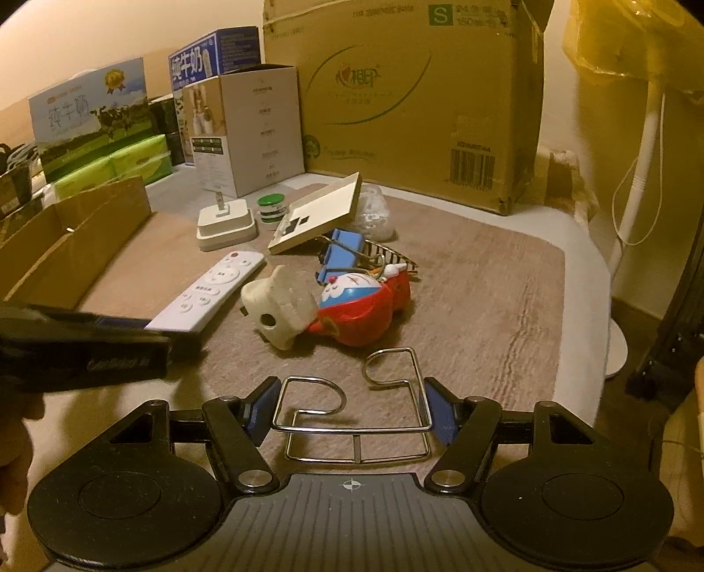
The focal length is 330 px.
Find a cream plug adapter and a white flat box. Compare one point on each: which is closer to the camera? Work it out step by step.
Cream plug adapter: at (275, 308), depth ≈ 18.6 cm
White flat box: at (319, 211), depth ≈ 31.0 cm
Depths: 18.6 < 31.0
Answer: cream plug adapter
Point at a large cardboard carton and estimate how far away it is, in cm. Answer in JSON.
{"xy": [405, 97], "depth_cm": 33.5}
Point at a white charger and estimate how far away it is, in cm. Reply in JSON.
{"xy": [225, 222], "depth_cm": 30.8}
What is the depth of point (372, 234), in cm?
30.5
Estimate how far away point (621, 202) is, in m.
0.578
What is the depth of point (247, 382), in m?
0.189
